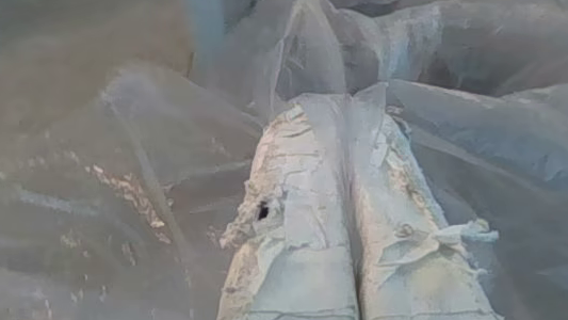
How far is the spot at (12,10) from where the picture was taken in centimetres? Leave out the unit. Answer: 123.1
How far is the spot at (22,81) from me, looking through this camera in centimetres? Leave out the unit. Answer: 110.7
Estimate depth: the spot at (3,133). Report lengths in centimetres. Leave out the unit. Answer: 103.2
